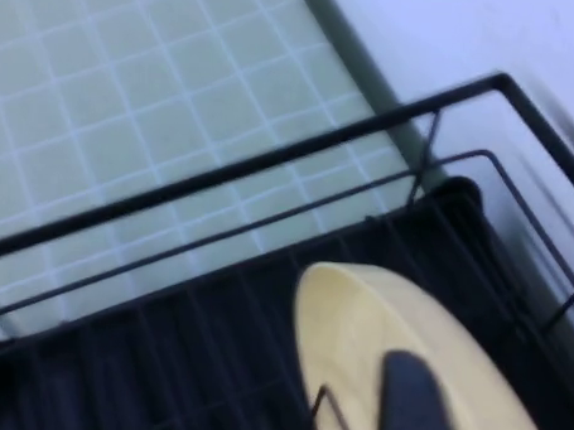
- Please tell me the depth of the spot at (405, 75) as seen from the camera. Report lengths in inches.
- 19.2 inches
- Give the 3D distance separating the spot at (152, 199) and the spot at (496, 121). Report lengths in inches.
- 7.4 inches
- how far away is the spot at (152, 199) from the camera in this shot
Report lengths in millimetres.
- 342 millimetres
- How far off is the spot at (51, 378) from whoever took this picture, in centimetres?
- 38.3 centimetres
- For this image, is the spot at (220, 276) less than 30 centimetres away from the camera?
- no
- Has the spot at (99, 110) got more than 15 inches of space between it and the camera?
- yes
